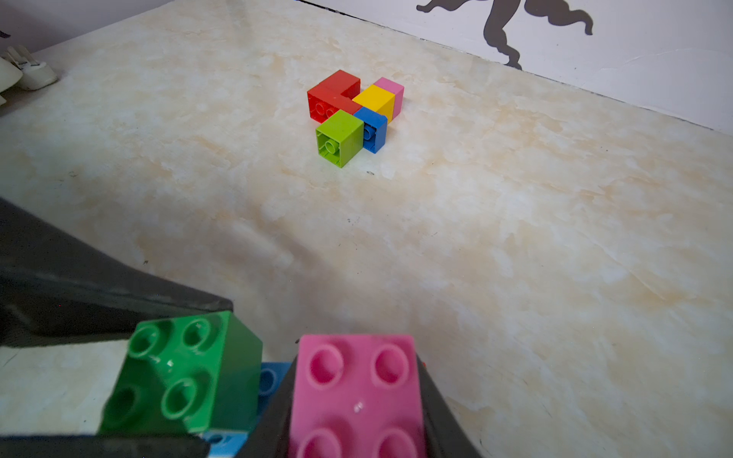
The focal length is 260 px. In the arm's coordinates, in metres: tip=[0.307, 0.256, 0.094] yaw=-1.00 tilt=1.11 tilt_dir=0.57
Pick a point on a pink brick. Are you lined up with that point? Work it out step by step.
Pink brick: at (357, 392)
Spot straight below the gripper: (358, 366)
Offset right in the picture ≈ -0.001 m
Offset up in the picture ≈ -0.010 m
Picture right, in the arm's axes = (cos(yaw), sin(yaw)) = (cos(-1.00), sin(-1.00)) = (0.540, -0.841)
Picture up, in the arm's axes = (-sin(yaw), cos(yaw)) = (0.841, 0.540)
Move = offset right × picture right + offset up × picture up = -0.001 × (0.540, -0.841) + (-0.010) × (0.841, 0.540) = (-0.009, -0.005) m
Target = tip + move = (0.307, 0.256) + (-0.009, -0.005) = (0.298, 0.251) m
Distance to move = √((-0.009)² + (-0.005)²) = 0.010 m
Lined up (within 0.02 m)? 0.010 < 0.02, so yes
